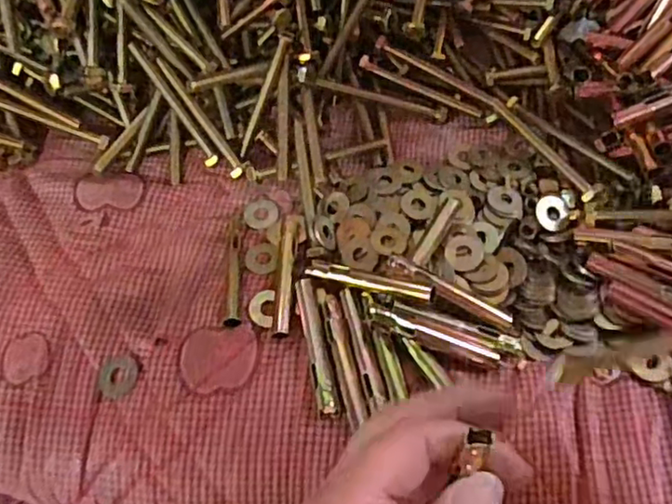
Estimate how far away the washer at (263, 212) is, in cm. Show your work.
Endpoints: (242, 214), (280, 214)
Actual size: about 2.1 cm
Apparent size = 280 - 242 = 38 px
Focal length: about 630 px
Depth = focal length * actual size / apparent size = 630 * 2.1 / 38 = 34.8 cm
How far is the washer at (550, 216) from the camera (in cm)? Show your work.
Endpoints: (552, 194), (552, 233)
Actual size: about 2.1 cm
Apparent size = 233 - 194 = 39 px
Depth = focal length * actual size / apparent size = 630 * 2.1 / 39 = 33.9 cm
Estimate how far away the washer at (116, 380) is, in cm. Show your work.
Endpoints: (118, 355), (118, 400)
Actual size: about 2.2 cm
Apparent size = 400 - 355 = 45 px
Depth = focal length * actual size / apparent size = 630 * 2.2 / 45 = 30.8 cm
